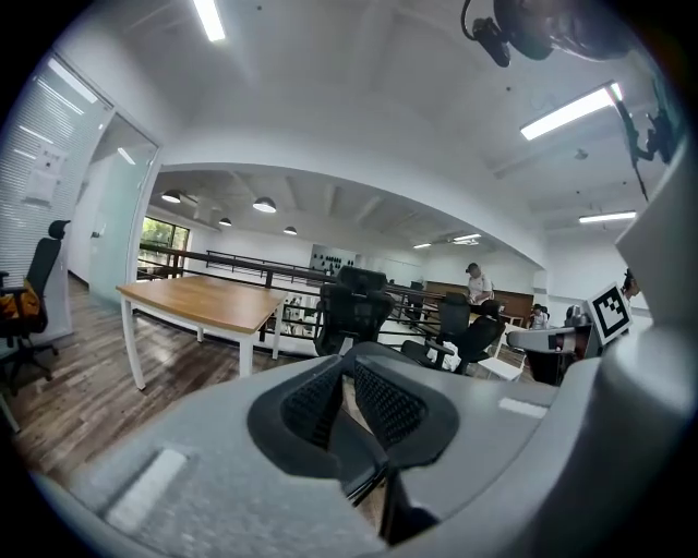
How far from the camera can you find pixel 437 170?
6.621ft

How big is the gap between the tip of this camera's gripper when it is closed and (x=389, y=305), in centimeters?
103.0

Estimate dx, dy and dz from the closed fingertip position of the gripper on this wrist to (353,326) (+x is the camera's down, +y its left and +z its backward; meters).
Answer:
(0.329, -0.035, -1.105)

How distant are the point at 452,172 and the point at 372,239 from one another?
5227 millimetres

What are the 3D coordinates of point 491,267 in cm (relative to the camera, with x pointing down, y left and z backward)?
(-28.3, -463.7, -432.8)

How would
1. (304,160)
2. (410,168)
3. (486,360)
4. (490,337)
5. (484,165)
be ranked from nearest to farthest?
(490,337), (486,360), (304,160), (410,168), (484,165)

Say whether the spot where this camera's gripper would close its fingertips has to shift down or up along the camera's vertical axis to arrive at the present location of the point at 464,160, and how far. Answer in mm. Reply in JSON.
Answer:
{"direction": "up", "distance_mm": 2032}

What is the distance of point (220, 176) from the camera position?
12.489ft

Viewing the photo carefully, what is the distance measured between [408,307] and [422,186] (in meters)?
2.416

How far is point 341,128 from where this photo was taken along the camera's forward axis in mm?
1743

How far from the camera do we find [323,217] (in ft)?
22.107

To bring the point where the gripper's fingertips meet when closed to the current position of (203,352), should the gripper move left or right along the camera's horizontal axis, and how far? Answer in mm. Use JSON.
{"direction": "left", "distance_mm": 1503}

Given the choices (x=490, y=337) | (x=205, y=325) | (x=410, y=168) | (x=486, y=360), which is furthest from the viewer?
(x=410, y=168)

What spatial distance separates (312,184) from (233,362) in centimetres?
510.7

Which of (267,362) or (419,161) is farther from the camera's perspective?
(419,161)

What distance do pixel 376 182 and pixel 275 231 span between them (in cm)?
560.9

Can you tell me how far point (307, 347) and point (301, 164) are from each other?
2.202m

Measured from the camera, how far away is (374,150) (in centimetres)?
183.6

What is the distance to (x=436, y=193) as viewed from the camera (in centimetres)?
202.1

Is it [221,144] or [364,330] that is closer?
[364,330]

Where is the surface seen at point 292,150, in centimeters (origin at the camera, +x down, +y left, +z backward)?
(-152.9, 67.3, -165.5)

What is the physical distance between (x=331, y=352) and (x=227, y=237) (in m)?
7.123

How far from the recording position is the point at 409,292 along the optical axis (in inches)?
81.75

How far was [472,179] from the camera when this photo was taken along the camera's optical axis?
215.6cm

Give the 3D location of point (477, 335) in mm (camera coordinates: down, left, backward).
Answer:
(546, -1191, -1241)

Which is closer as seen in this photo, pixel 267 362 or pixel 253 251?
pixel 267 362

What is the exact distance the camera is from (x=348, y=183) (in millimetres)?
1861
